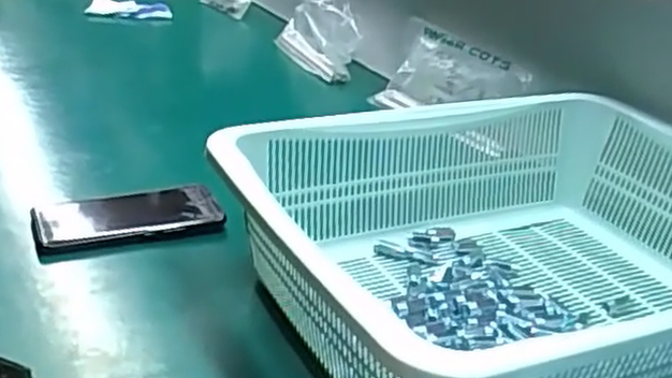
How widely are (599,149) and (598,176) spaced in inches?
1.04

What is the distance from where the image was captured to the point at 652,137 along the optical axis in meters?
0.718

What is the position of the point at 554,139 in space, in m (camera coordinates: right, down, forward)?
(0.213, -0.050, 0.758)

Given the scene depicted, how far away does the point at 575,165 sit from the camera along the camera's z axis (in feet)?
2.528

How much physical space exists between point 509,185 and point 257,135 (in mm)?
275

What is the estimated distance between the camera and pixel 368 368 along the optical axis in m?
0.454

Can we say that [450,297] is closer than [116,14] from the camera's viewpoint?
Yes

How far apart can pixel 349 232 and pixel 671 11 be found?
0.395 m

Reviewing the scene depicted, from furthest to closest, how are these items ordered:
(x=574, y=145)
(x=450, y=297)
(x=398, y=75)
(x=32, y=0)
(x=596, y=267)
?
1. (x=32, y=0)
2. (x=398, y=75)
3. (x=574, y=145)
4. (x=596, y=267)
5. (x=450, y=297)

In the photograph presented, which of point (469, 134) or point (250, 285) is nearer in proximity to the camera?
point (250, 285)

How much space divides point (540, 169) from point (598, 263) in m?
0.116

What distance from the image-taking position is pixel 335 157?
2.171 ft

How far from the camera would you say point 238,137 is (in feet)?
1.955

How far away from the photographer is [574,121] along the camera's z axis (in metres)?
0.760

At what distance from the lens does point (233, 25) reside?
139.3cm

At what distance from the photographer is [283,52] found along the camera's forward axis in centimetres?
125.4

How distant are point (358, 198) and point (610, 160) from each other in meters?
0.256

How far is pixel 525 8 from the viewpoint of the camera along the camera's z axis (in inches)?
45.82

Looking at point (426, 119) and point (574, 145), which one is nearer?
point (426, 119)

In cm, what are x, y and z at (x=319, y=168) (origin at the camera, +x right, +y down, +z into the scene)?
(-1.4, -1.8, 65.7)

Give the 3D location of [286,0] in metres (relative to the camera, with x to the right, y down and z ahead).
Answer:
(-0.103, -0.389, 1.554)

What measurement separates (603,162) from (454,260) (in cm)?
19.7

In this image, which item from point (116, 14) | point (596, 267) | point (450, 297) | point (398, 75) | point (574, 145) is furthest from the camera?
point (116, 14)
